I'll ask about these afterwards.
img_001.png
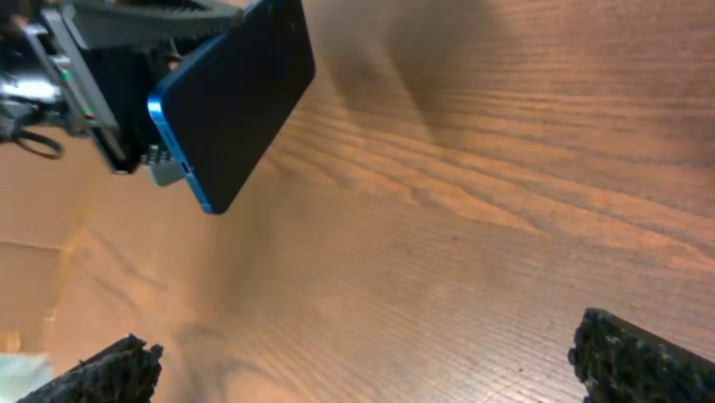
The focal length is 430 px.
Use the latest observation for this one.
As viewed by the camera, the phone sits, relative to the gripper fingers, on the left.
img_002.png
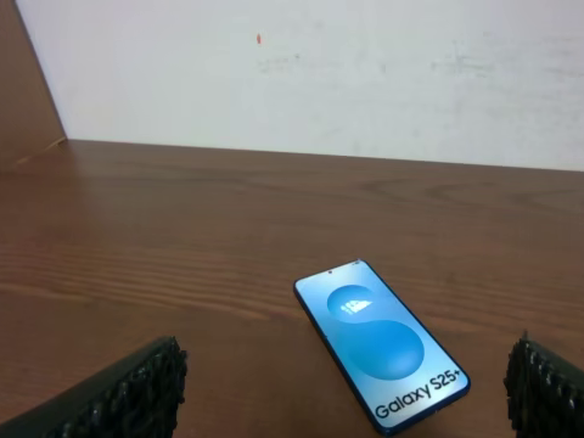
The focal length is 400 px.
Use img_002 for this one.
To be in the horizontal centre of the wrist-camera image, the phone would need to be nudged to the left.
